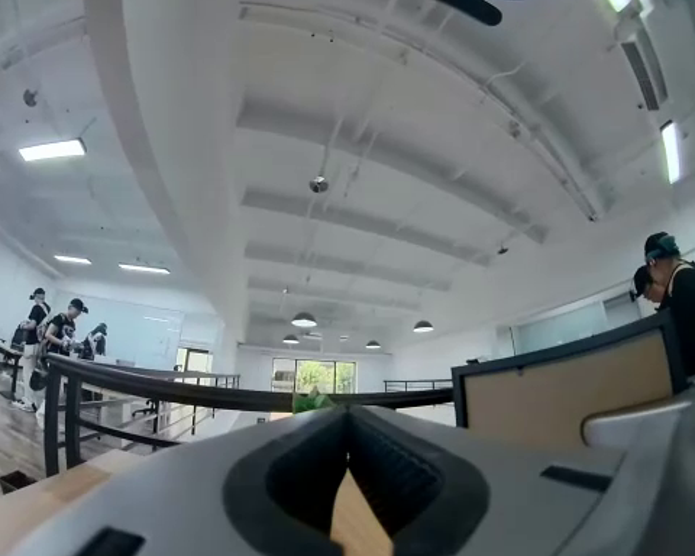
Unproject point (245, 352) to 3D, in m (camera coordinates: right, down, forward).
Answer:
(-2.748, 1.979, 5.314)

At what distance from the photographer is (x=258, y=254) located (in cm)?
445.6

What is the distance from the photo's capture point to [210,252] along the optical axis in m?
2.58

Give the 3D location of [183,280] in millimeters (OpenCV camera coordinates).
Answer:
(-3794, -12, 4342)

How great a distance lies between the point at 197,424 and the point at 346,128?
4.47 m

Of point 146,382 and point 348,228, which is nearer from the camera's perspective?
point 146,382

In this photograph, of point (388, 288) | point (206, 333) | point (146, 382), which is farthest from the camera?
point (388, 288)

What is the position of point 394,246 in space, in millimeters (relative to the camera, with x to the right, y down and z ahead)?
(945, -633, 4352)

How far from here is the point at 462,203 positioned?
323.7 cm

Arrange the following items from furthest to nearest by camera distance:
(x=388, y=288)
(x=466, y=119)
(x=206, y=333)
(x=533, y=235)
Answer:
(x=388, y=288)
(x=206, y=333)
(x=533, y=235)
(x=466, y=119)

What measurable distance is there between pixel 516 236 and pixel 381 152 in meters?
3.16

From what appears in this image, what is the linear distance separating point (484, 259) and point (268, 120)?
4.86 meters

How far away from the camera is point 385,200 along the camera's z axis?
333.2cm

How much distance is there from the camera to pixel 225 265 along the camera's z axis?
335.8 centimetres

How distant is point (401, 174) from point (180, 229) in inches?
106.13

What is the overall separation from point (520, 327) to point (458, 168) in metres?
4.59

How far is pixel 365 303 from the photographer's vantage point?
5.82 m

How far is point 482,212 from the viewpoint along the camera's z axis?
3.30 meters

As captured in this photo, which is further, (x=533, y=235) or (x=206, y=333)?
(x=206, y=333)

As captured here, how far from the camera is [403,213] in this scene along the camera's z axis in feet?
11.80

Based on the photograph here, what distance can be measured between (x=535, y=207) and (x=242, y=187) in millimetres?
4807

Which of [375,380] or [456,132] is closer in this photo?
[456,132]

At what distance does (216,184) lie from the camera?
2.23 m
